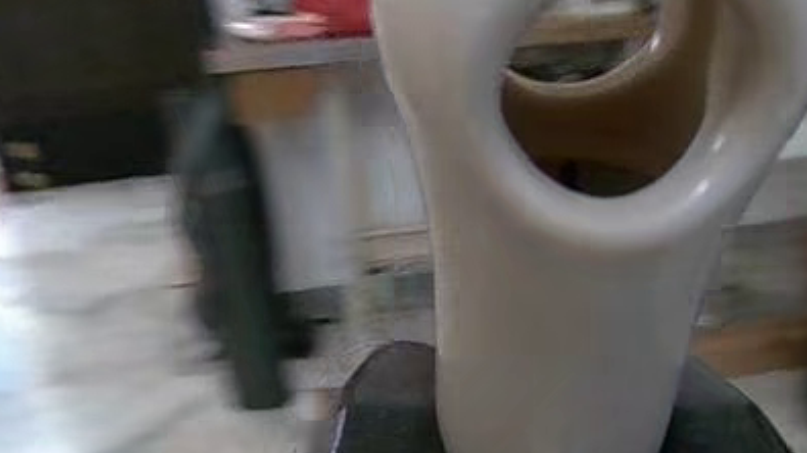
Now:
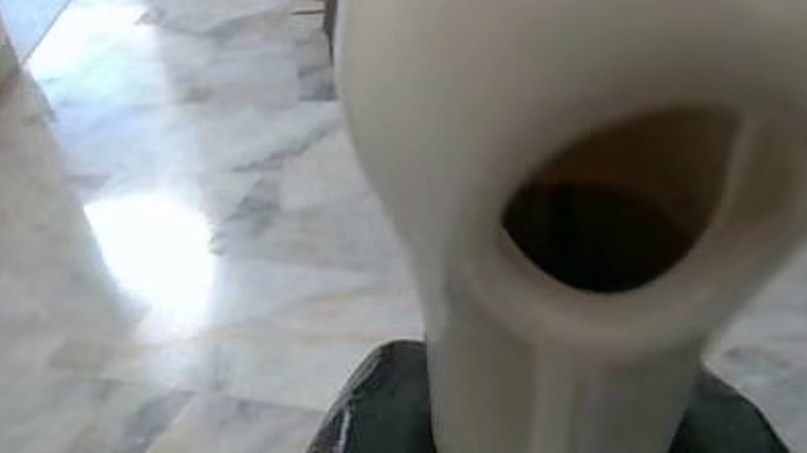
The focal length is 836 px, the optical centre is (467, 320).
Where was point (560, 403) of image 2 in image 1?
moved
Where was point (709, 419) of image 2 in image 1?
on the gripper
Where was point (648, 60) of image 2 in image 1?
moved
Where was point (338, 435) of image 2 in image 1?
on the gripper
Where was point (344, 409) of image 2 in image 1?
on the gripper
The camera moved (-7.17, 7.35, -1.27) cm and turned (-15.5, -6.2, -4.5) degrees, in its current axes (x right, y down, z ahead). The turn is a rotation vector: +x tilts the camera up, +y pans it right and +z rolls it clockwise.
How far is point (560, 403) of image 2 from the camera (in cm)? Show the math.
In image 1: it moved, so can't triangulate
Depth by eye ≈ 6.2 cm
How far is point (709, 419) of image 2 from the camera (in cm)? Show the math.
In image 1: it moves with the camera, so can't triangulate
Depth by eye ≈ 7.7 cm
